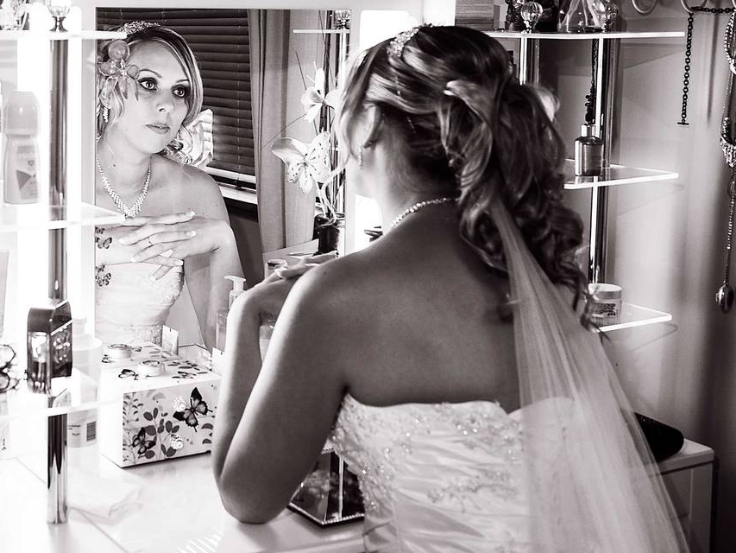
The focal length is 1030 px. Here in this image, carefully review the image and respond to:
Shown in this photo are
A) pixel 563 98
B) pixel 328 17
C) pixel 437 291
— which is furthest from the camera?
pixel 563 98

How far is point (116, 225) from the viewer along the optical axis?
1936 millimetres

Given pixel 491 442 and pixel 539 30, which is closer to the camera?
pixel 491 442

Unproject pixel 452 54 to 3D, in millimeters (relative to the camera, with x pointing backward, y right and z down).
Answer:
(-1351, 111, -289)

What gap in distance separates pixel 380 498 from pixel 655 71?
1.45 meters

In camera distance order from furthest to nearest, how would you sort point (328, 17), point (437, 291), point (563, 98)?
point (563, 98), point (328, 17), point (437, 291)

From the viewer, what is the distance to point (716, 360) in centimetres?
240

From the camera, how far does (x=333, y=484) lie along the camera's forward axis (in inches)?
69.2

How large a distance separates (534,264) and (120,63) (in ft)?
2.95

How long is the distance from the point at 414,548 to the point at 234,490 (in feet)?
0.86

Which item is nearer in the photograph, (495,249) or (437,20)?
(495,249)

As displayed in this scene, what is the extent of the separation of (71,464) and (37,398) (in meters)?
0.31

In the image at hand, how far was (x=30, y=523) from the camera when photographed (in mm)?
1690

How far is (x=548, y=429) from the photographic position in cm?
137

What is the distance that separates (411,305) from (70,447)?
34.7 inches

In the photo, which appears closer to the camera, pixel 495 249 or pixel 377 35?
pixel 495 249

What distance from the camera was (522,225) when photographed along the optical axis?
140 cm

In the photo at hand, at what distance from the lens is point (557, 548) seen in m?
1.38

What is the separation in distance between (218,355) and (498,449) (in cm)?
83

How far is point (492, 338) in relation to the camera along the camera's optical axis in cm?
133

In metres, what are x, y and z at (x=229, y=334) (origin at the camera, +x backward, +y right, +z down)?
(-1.56, -0.21, 0.09)

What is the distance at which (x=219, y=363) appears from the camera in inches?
79.8

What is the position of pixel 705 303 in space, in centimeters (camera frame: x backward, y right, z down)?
(-242, 79, 6)
